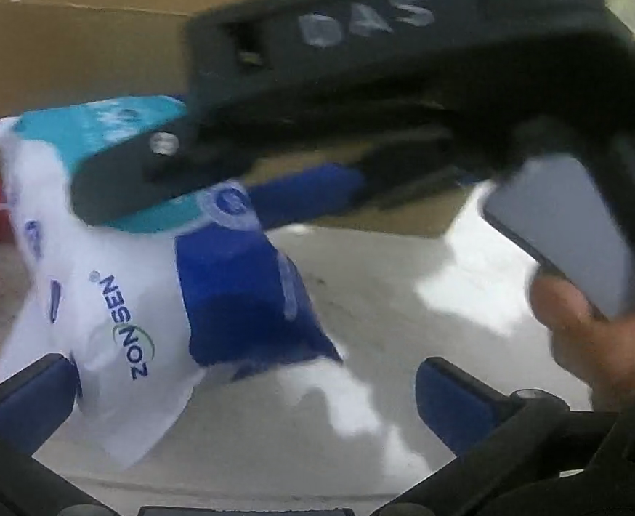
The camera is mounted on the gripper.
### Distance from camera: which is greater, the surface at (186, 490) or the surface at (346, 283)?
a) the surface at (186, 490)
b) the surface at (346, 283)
b) the surface at (346, 283)

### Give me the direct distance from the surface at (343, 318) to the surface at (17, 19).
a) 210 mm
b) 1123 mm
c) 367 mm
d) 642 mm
a) 210 mm

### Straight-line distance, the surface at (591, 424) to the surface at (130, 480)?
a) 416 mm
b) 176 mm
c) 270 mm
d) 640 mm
b) 176 mm

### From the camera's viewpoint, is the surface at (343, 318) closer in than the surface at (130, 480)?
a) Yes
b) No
b) No

